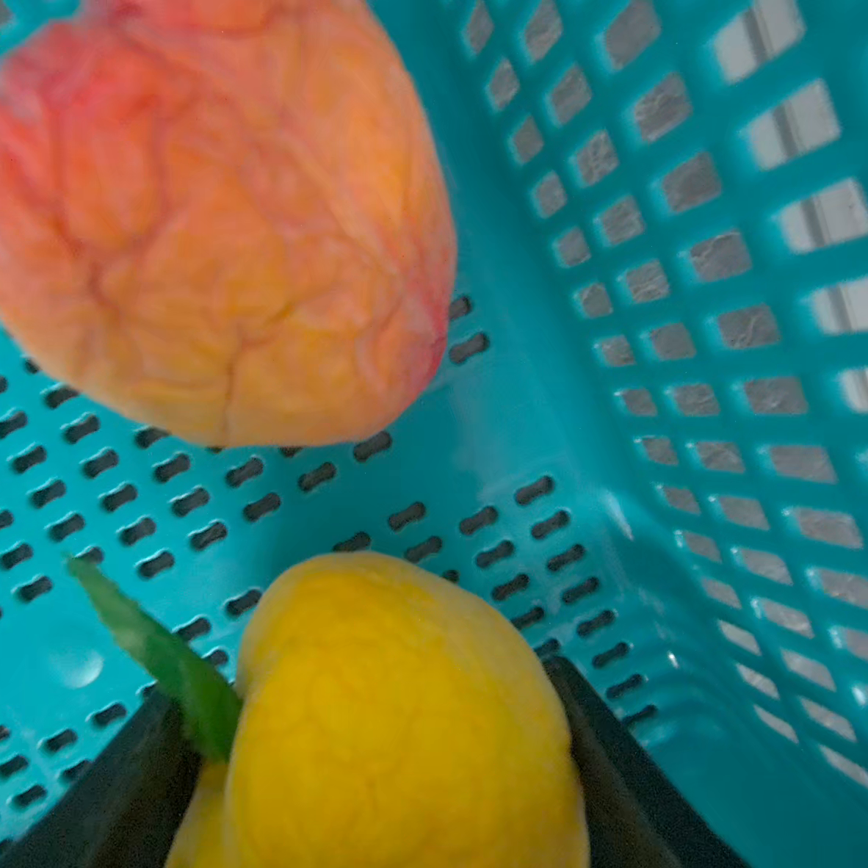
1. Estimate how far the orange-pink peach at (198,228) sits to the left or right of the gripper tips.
For the orange-pink peach at (198,228): 1.8 cm left.
